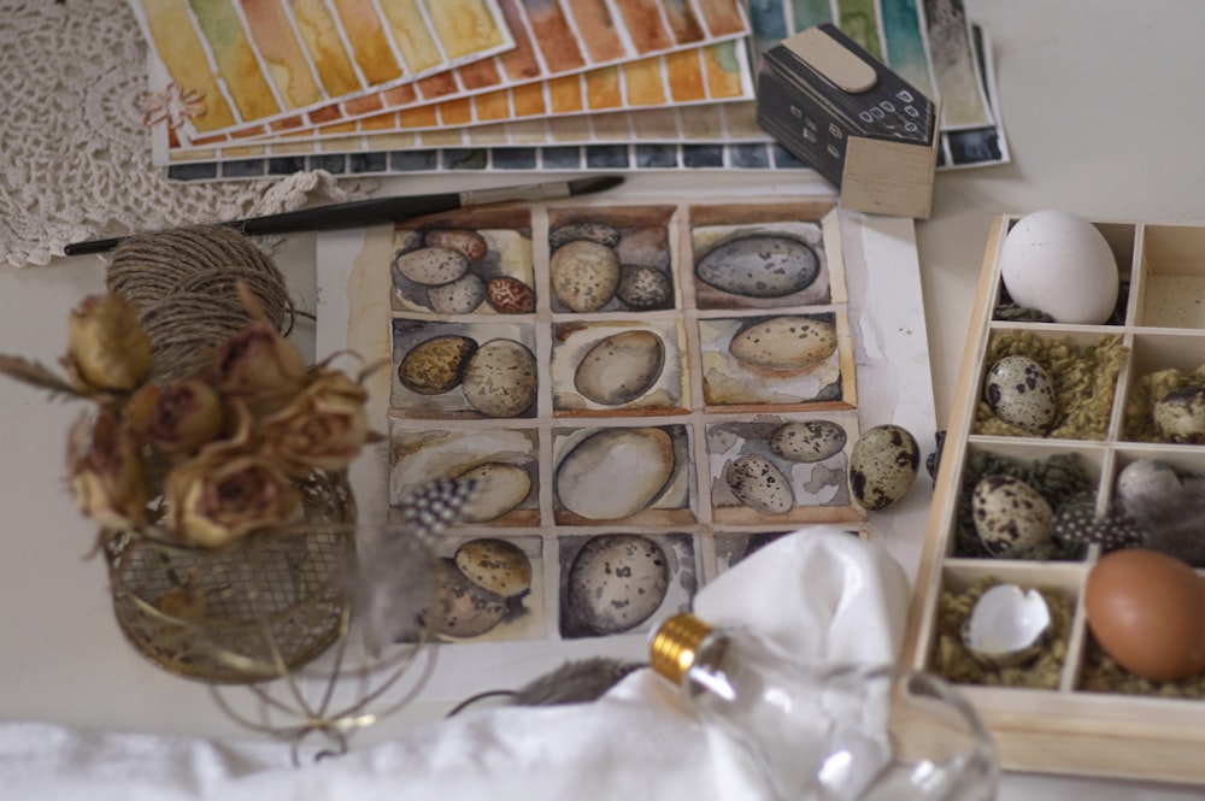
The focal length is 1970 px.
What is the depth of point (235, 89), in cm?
91.4
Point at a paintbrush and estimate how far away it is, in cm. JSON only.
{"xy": [386, 210], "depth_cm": 86.3}
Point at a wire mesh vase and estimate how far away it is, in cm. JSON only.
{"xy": [240, 592], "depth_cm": 72.5}
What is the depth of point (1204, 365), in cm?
77.2
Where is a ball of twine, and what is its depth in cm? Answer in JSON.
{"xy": [194, 290], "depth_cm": 75.4}
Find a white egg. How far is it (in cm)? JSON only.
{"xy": [1061, 268], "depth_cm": 77.5}
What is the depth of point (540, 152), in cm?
90.7
